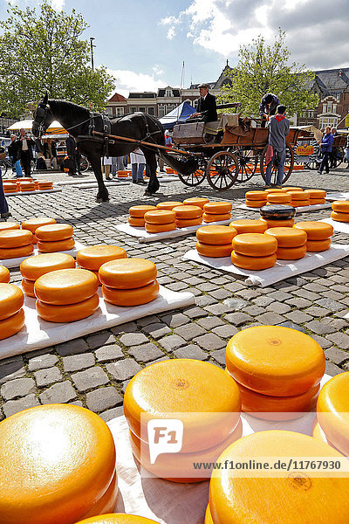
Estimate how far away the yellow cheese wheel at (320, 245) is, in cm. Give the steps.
Edge pixels: (306, 246), (330, 245)
Physical size ≈ 32.7 cm
Size in the image = √((330 − 306)² + (246 − 245)²) = 24 px
Focal length ≈ 340 px
Distance from the camera = focal length × physical size / size in the image = 340 × 32.7 / 24 = 463.3 cm
